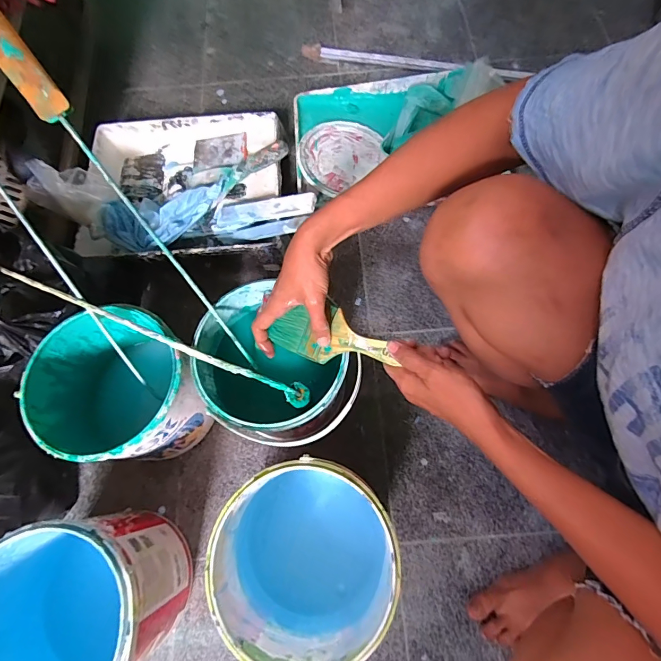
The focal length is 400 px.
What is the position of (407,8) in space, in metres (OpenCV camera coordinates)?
(0.181, -0.760, 0.912)

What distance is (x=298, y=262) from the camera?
1.329ft

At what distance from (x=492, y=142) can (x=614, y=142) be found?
0.393 ft

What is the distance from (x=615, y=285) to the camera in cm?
27.5

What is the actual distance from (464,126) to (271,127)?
495 mm

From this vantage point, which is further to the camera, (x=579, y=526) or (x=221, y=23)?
(x=221, y=23)

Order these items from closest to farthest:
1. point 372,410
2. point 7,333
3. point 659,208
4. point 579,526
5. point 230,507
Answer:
point 659,208
point 579,526
point 230,507
point 7,333
point 372,410

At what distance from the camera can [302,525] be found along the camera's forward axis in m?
0.544

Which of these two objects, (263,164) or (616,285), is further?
(263,164)

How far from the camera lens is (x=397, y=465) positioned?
23.42 inches

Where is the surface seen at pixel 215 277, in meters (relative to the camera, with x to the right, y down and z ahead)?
(-0.205, -0.095, 0.710)

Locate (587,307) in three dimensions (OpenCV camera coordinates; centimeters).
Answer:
(19.4, -1.8, 30.1)

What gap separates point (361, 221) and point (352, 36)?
30.29 inches

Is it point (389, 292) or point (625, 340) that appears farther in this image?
point (389, 292)

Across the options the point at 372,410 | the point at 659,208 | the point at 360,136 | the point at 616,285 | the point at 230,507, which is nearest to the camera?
the point at 659,208

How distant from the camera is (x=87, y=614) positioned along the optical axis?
524 mm

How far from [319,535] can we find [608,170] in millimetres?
511

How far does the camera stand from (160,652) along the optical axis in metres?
0.529

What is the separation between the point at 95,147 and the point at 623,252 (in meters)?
0.844

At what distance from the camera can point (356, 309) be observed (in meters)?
0.676

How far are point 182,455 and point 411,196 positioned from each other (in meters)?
0.487

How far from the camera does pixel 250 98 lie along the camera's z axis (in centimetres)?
83.9

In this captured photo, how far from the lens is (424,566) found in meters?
0.556
